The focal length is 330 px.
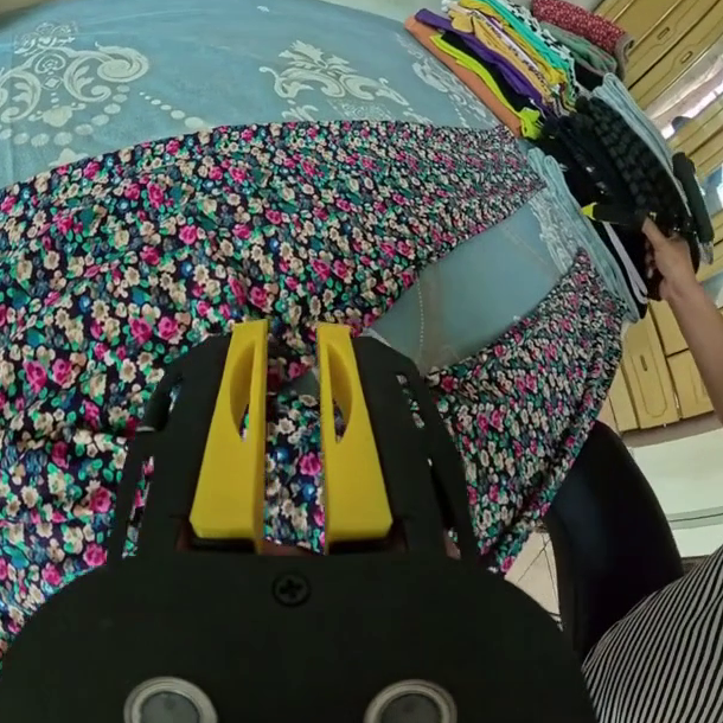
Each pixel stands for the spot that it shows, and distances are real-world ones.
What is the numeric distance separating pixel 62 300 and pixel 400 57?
744 mm

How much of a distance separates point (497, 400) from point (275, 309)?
267 mm

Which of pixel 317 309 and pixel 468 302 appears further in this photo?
pixel 468 302

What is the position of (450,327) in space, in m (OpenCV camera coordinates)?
(0.106, -0.038, 0.389)

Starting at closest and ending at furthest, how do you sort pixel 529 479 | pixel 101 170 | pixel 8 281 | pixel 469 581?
pixel 469 581 → pixel 8 281 → pixel 101 170 → pixel 529 479

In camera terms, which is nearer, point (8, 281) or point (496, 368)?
point (8, 281)

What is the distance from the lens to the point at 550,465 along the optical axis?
0.409 m

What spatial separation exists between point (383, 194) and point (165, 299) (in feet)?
0.905

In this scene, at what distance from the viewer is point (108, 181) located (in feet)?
0.721

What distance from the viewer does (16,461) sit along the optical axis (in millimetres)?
134

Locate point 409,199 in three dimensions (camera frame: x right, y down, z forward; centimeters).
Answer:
(6.6, -20.0, 39.1)

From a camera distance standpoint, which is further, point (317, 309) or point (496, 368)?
point (496, 368)

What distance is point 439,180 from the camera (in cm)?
43.4

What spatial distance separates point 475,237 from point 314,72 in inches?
13.71

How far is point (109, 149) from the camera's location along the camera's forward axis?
0.226 m

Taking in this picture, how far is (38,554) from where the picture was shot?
13.5cm

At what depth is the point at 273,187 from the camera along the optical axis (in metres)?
0.296

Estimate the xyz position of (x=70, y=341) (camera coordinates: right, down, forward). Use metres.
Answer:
(-0.210, -0.011, 0.181)

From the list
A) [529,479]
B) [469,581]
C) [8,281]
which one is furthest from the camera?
[529,479]

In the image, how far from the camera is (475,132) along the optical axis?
526mm

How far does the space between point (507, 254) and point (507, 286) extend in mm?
67

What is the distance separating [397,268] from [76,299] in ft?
0.985

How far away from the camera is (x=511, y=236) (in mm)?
528
